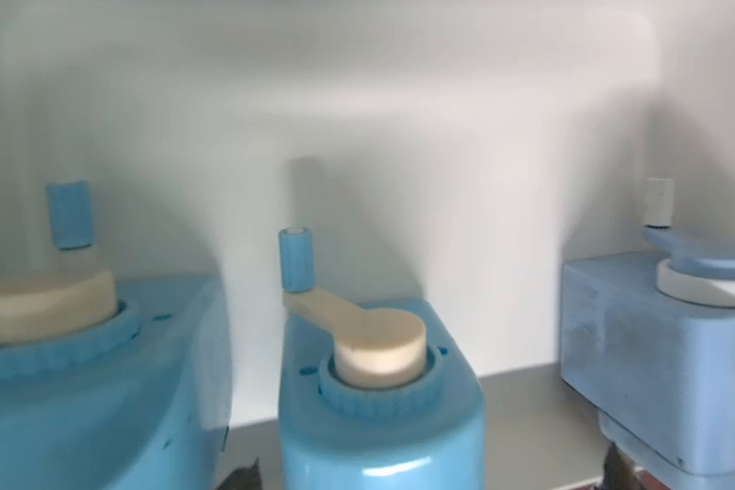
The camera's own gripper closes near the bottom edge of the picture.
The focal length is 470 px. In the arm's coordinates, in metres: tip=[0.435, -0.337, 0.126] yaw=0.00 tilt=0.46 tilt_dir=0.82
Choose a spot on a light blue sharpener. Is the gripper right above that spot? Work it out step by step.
Light blue sharpener: at (383, 452)
Spot straight below the gripper: (401, 429)
Error right in the picture ~ -0.005 m
Error up in the picture ~ -0.004 m
Picture right, in the arm's axes = (cos(yaw), sin(yaw)) = (cos(0.00), sin(0.00)) = (1.000, 0.000)
Picture up, in the arm's axes = (-sin(yaw), cos(yaw)) = (0.000, 1.000)
Move = error right * picture right + error up * picture up = -0.005 * (1.000, 0.000) + (-0.004) * (0.000, 1.000) = (-0.005, -0.004) m
New position = tip + move = (0.435, -0.337) + (-0.005, -0.004) = (0.430, -0.341) m
Distance to move = sqrt((-0.005)**2 + (-0.004)**2) = 0.006 m
Lined up (within 0.02 m)? 0.006 < 0.02, so yes
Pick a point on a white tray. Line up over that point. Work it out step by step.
White tray: at (430, 99)
Spot straight below the gripper: (401, 429)
Error right in the picture ~ 0.035 m
Error up in the picture ~ 0.080 m
Picture right, in the arm's axes = (cos(yaw), sin(yaw)) = (cos(0.00), sin(0.00)) = (1.000, 0.000)
Picture up, in the arm's axes = (-sin(yaw), cos(yaw)) = (0.000, 1.000)
Move = error right * picture right + error up * picture up = 0.035 * (1.000, 0.000) + 0.080 * (0.000, 1.000) = (0.035, 0.080) m
New position = tip + move = (0.435, -0.337) + (0.035, 0.080) = (0.470, -0.257) m
Distance to move = sqrt(0.035**2 + 0.080**2) = 0.087 m
Already lined up (within 0.02 m)? 0.087 >= 0.02, so no
